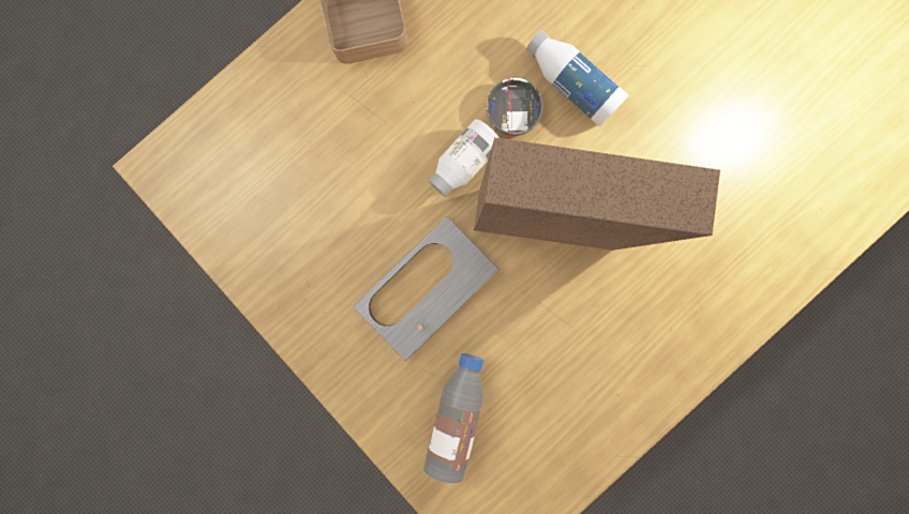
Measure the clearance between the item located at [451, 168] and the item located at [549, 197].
about 1.5 centimeters
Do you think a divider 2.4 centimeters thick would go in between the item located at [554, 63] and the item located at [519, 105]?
no
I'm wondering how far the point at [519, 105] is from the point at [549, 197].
about 28.5 centimeters
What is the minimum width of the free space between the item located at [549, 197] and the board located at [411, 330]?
about 1.3 centimeters
